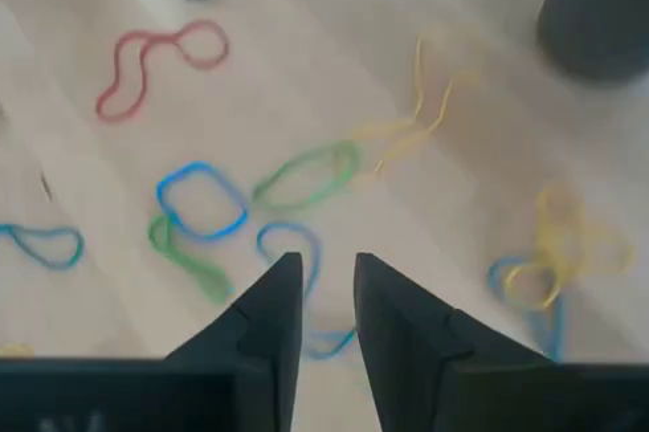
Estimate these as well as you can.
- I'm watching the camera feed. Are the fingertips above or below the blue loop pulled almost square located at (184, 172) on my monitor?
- below
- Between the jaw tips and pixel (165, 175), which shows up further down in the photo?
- the jaw tips
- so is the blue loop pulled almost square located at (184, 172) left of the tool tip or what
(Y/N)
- Y
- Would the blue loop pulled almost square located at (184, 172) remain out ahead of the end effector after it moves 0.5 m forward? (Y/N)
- N
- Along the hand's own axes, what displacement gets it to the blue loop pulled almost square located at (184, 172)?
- left by 0.084 m, then down by 0.031 m, then forward by 0.202 m
